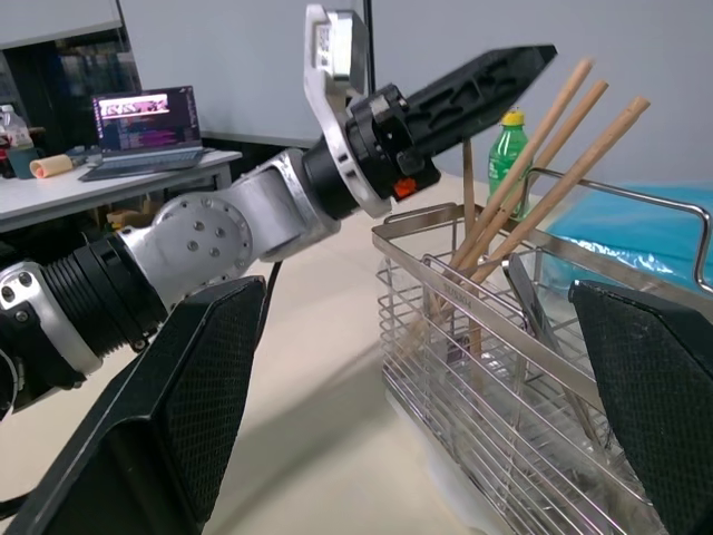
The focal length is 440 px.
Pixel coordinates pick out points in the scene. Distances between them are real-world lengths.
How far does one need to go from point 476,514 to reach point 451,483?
0.082ft

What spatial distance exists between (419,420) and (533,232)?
157 millimetres

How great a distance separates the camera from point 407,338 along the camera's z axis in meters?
0.299

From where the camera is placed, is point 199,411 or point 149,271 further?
point 149,271

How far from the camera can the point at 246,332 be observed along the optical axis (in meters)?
0.089

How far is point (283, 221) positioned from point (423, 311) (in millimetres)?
95

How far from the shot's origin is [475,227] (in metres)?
0.249

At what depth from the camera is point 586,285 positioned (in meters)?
0.094

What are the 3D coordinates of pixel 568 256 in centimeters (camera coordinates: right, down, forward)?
(11.7, -0.5, 23.8)

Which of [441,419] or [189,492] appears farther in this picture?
[441,419]

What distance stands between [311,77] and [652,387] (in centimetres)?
20.3

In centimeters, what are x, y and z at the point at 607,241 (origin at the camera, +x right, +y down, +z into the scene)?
(23.3, -2.2, 40.1)

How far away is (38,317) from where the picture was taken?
7.67 inches

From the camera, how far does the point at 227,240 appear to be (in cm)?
23.7

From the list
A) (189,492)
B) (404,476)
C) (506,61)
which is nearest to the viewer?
(189,492)

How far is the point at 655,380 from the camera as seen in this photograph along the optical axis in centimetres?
7.2

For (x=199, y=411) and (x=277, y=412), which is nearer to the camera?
(x=199, y=411)

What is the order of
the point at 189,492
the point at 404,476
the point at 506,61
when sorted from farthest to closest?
the point at 404,476
the point at 506,61
the point at 189,492

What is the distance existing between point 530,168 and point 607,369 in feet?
0.532

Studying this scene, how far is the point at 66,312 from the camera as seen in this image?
20.1 centimetres

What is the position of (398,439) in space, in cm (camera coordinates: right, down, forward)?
(3.2, 12.4, 31.3)

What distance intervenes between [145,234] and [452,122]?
0.163 metres

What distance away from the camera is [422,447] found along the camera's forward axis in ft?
0.996
